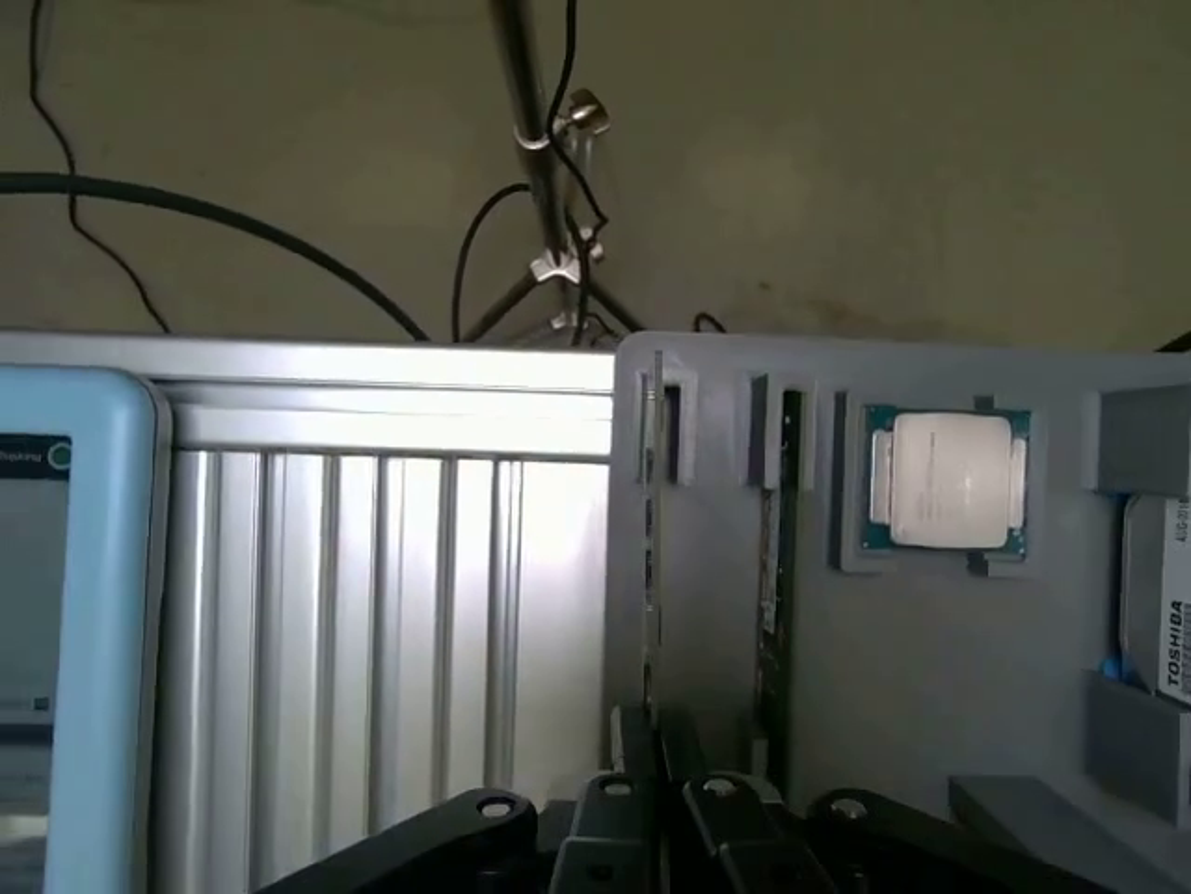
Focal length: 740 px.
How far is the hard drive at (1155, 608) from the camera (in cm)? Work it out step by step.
Actual size ≈ 5.9 cm
Endpoints: (1155, 496), (1155, 691)
Size in the image = 691 − 496 = 195 px
Distance = focal length × actual size ÷ size in the image = 740 × 5.9 ÷ 195 = 22.4 cm
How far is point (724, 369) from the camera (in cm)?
24.1
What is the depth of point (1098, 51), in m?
1.114
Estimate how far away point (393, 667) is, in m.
0.248
